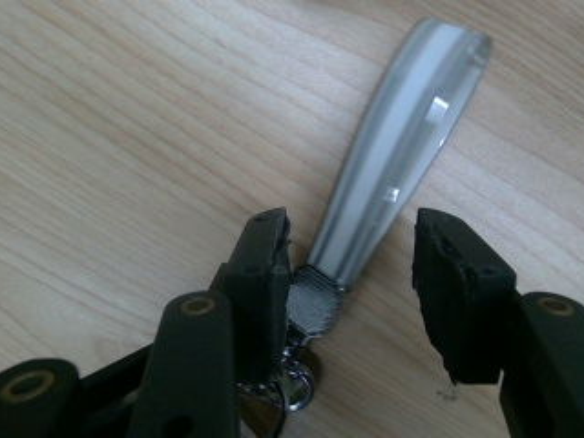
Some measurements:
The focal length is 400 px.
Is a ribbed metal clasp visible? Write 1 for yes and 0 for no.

1

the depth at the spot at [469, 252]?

74 mm

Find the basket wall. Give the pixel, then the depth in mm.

No basket wall in view, so I can't say.

